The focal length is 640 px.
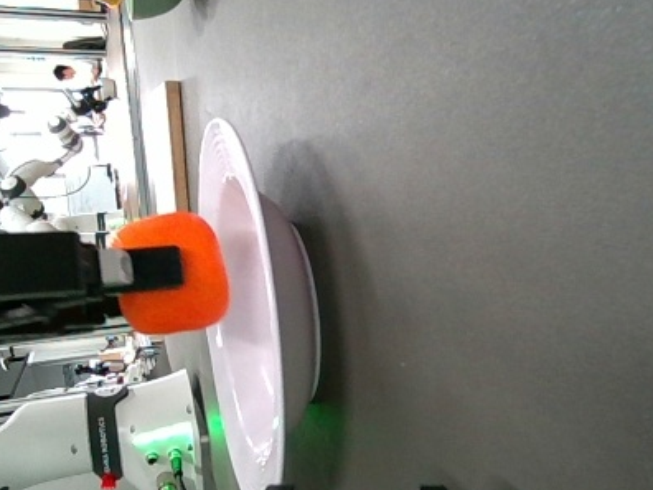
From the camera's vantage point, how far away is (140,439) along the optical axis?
0.87 meters

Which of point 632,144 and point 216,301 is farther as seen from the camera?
point 216,301

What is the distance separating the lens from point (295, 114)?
13.06 inches

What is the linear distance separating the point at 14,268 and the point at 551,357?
25.9 centimetres

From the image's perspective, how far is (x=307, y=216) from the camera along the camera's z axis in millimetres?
327

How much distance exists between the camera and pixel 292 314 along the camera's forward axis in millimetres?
284

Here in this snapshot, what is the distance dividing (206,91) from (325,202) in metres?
0.34

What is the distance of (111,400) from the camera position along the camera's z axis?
89.1cm

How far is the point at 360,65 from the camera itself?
0.805 ft

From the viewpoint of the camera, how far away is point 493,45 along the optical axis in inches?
6.33

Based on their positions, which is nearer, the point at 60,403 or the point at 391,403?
the point at 391,403

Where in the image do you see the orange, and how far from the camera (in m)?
[203, 304], 0.362 m

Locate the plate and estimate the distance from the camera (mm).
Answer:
(253,319), 406 mm

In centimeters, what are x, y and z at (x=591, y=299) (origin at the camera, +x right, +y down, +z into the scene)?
(5.7, 1.2, 13.2)

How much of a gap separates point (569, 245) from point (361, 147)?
0.409 ft

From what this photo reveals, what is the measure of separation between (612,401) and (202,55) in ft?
1.76

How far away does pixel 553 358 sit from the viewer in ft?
0.47

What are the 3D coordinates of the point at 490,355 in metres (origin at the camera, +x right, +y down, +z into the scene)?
(0.045, 0.030, 0.170)

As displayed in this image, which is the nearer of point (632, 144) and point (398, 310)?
point (632, 144)
